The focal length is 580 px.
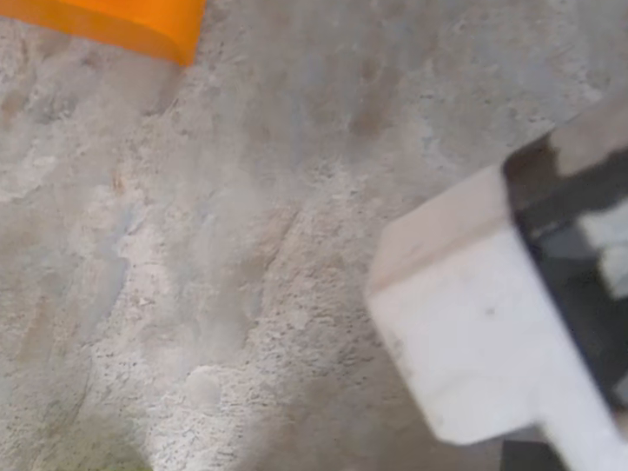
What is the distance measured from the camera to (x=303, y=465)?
0.156 meters

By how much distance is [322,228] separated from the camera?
15.5 cm

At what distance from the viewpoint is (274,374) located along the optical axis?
152 mm

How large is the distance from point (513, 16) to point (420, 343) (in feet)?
0.340

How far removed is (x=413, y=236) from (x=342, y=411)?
78 mm

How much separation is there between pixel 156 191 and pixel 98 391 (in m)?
0.048

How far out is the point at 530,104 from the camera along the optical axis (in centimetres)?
17.1

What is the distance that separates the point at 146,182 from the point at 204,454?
67 millimetres

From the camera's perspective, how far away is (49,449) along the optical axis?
0.427 ft

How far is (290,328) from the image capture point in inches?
6.04

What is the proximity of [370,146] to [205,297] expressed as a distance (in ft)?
0.169

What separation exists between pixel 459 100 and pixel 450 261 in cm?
8.6

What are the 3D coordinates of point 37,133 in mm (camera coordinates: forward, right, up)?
(129, -63, 23)

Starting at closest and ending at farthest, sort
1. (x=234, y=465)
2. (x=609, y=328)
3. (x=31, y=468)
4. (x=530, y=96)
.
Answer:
(x=609, y=328)
(x=31, y=468)
(x=234, y=465)
(x=530, y=96)

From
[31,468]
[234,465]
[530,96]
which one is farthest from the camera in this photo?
[530,96]

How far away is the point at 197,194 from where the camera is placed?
0.472 ft

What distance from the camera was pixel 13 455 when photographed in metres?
0.127

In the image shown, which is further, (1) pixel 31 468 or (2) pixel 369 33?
(2) pixel 369 33

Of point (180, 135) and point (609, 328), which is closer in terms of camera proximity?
point (609, 328)

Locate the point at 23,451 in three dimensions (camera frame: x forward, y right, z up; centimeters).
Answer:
(12.8, -7.1, -4.9)

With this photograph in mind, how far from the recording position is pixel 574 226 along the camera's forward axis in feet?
0.270

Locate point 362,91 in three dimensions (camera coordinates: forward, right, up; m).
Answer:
(0.156, 0.009, 0.030)
